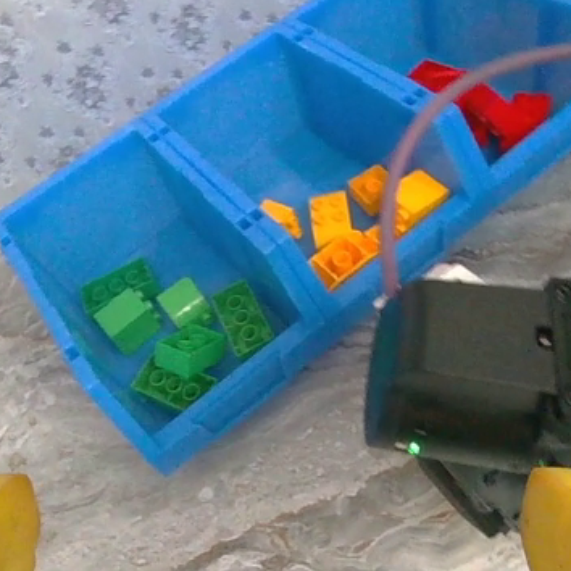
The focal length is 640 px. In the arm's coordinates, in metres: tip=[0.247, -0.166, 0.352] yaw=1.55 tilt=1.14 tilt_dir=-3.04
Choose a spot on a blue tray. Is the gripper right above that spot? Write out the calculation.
Blue tray: at (215, 426)
Where the gripper would land: below the image
Error right in the image ~ -0.121 m
Error up in the image ~ 0.161 m
Image right, in the arm's axes = (cos(yaw), sin(yaw)) = (cos(1.55), sin(1.55)) = (0.021, 1.000)
Image up, in the arm's axes = (-sin(yaw), cos(yaw)) = (-1.000, 0.021)
Move = error right * image right + error up * image up = -0.121 * (0.021, 1.000) + 0.161 * (-1.000, 0.021) = (-0.164, -0.118) m
New position = tip + move = (0.247, -0.166) + (-0.164, -0.118) = (0.083, -0.284) m
Distance to move = sqrt((-0.164)**2 + (-0.118)**2) = 0.202 m
Lined up (within 0.02 m)? 0.202 >= 0.02, so no
